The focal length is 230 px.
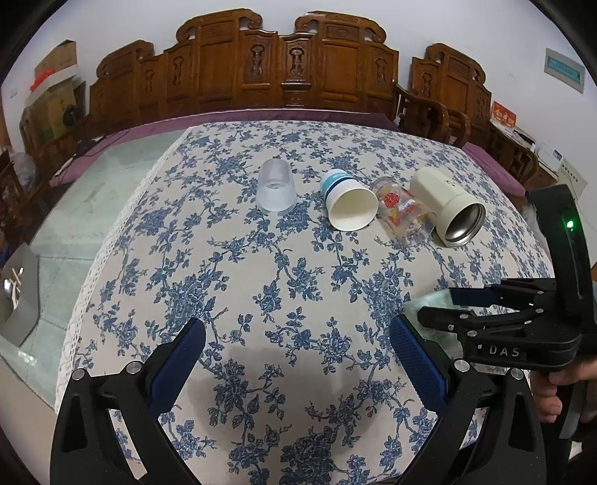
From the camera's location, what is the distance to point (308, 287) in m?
0.262

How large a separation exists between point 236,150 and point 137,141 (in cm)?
44.3

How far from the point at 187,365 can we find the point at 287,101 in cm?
135.3

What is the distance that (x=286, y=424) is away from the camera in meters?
0.166

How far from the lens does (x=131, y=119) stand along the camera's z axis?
3.389ft

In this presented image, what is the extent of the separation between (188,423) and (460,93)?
189.4 cm

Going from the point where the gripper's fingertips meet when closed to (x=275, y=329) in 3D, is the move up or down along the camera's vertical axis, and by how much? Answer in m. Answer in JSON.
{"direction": "down", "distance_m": 0.043}

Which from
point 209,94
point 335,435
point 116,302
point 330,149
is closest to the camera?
point 335,435

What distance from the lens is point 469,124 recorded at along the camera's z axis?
2.114ft

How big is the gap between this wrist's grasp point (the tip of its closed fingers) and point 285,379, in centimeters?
10.6

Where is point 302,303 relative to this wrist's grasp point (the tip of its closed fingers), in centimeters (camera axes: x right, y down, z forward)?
(0.4, 2.0, 11.7)

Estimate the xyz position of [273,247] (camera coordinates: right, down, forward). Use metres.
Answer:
(-0.032, -0.009, 0.297)

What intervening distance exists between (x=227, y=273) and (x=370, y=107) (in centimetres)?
132.0

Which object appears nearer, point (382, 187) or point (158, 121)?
point (382, 187)

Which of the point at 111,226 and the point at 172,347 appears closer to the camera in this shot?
the point at 172,347

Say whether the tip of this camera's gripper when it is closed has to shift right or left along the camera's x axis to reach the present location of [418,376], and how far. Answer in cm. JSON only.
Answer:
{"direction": "right", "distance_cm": 5.2}

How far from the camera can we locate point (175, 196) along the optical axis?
0.360 meters

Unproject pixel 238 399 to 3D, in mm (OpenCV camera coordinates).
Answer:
(-56, 135, 178)

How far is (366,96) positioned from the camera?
1.062 m

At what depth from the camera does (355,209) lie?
30.3cm

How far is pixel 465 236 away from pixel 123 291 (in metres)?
0.523

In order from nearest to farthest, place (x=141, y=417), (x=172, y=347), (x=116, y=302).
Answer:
(x=141, y=417) < (x=172, y=347) < (x=116, y=302)

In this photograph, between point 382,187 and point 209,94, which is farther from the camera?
point 209,94

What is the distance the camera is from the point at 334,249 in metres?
0.299

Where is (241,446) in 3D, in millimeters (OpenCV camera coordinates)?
(-51, 173, 147)

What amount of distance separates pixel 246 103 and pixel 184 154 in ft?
2.865

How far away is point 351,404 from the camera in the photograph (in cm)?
17.9
